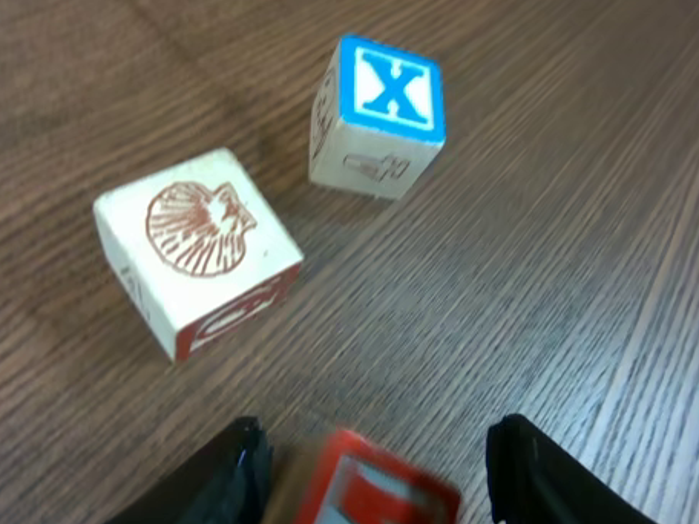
### What's the minimum gripper opening that fits around the red-brown shell drawing at <198, 219>, in inches? Leave out the unit.
0.8

### Compare the depth of the red-brown shell drawing at <198, 219> and the blue-marked cube at <376, 118>. Which is farther?
blue-marked cube

